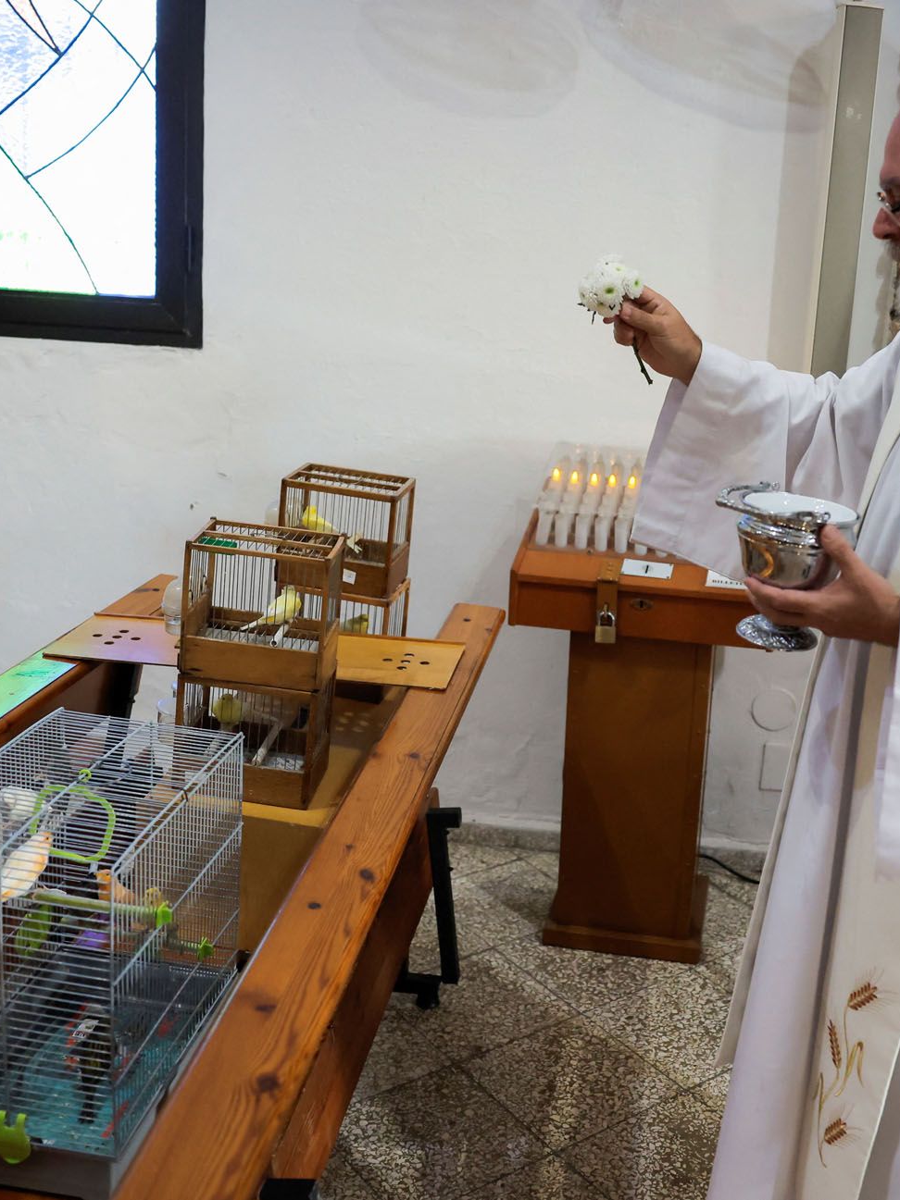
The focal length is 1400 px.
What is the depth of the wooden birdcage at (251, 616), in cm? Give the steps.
Opposite edges: (261, 525), (261, 687)
Real size ≈ 27.9 cm
Size in pixels = 687 − 525 = 162 px
Depth = focal length × real size / size in pixels = 1400 × 27.9 / 162 = 241.1 cm
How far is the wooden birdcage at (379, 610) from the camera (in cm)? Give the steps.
Opposite edges: (340, 607), (409, 607)
Real size ≈ 15.0 cm
Size in pixels = 409 − 340 = 69 px
Depth = focal length × real size / size in pixels = 1400 × 15.0 / 69 = 304.3 cm
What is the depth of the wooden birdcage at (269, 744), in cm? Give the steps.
Opposite edges: (176, 721), (332, 721)
Real size ≈ 26.9 cm
Size in pixels = 332 − 176 = 156 px
Depth = focal length × real size / size in pixels = 1400 × 26.9 / 156 = 241.4 cm
